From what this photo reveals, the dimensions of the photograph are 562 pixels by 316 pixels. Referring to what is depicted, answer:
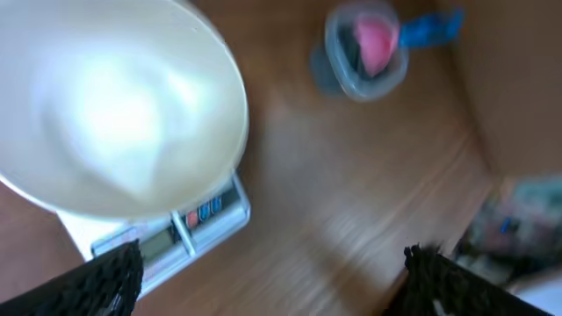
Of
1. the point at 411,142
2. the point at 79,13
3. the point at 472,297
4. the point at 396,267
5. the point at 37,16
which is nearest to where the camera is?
the point at 472,297

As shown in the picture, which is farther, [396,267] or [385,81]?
[396,267]

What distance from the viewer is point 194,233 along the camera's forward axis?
28.0 centimetres

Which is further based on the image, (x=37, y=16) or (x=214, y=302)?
(x=214, y=302)

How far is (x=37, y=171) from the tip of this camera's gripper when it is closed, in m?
0.17

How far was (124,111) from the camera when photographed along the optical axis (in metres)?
0.24

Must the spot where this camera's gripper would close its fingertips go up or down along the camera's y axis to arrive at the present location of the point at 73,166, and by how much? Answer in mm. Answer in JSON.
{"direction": "up", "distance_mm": 28}

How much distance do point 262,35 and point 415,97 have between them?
1.186 feet

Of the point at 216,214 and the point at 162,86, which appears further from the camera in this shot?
the point at 216,214

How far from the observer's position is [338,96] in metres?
0.45

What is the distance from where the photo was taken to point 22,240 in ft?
0.73

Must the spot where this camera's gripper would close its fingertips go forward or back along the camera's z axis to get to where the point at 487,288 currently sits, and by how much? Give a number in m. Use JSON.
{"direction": "back", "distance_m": 0.029}

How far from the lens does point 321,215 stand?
0.40 metres

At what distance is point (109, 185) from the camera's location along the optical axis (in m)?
0.22

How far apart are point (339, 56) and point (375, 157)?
0.647 ft

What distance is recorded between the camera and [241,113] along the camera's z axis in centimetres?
23.7

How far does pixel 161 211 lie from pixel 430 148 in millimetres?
558

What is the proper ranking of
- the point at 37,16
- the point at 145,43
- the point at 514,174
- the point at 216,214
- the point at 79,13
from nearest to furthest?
the point at 37,16, the point at 79,13, the point at 145,43, the point at 216,214, the point at 514,174

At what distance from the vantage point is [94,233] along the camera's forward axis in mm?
231

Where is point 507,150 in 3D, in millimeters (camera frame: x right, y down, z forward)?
(573, -22, 713)

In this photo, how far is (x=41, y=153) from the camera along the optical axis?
188 mm

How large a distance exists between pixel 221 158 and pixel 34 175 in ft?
0.39

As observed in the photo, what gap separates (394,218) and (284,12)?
0.38 meters

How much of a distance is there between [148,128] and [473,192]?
2.369 ft

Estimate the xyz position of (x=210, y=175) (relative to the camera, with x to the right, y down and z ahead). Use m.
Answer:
(-0.057, 0.013, 0.228)

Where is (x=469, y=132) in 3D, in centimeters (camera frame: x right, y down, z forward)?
(46.8, -6.8, 70.4)

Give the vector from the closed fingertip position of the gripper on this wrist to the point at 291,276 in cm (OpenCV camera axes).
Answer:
(1.3, 11.4, 26.2)
